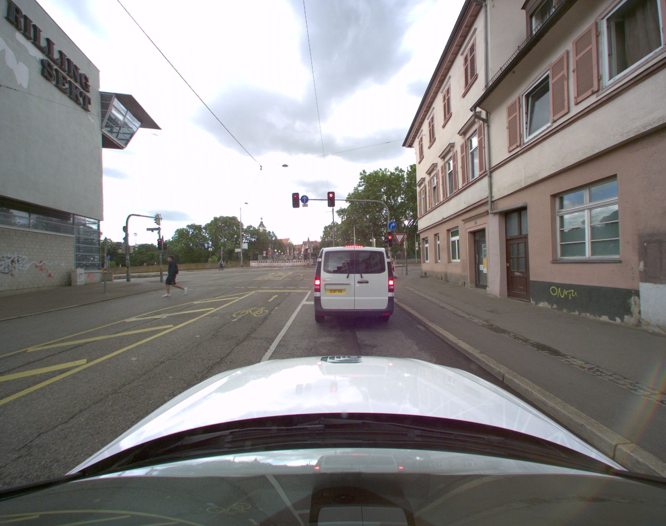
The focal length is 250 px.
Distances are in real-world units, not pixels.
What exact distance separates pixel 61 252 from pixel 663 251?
26.1 m

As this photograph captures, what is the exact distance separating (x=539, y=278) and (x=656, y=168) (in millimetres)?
3493

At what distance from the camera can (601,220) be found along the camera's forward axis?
570 cm

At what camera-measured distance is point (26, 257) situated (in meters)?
13.6

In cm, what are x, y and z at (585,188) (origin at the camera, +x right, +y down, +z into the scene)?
(600, -173, 603)

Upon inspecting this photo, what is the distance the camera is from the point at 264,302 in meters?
8.91

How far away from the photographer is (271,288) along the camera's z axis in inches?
503

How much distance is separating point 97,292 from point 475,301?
723 inches

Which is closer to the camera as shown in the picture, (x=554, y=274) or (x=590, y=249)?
(x=590, y=249)

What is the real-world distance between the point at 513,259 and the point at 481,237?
2821mm

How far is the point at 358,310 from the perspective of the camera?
5465mm

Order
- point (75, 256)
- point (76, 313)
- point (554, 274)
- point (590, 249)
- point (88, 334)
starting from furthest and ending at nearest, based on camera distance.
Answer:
point (75, 256), point (76, 313), point (554, 274), point (590, 249), point (88, 334)

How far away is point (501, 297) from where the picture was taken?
8.79 meters

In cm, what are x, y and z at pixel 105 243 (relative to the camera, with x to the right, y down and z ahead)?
(-1252, -98, 1347)

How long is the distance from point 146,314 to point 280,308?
3.87 m

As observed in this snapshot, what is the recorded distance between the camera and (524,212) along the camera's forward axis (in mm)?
8105

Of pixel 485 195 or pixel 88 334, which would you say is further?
pixel 485 195

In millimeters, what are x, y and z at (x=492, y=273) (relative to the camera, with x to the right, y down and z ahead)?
(5866, 448, 9441)

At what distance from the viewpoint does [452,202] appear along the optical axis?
13.0 metres

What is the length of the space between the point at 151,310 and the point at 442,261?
1403 centimetres

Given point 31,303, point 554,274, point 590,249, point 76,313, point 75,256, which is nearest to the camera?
point 590,249

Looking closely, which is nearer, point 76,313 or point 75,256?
point 76,313

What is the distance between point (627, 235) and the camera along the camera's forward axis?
5.06 metres
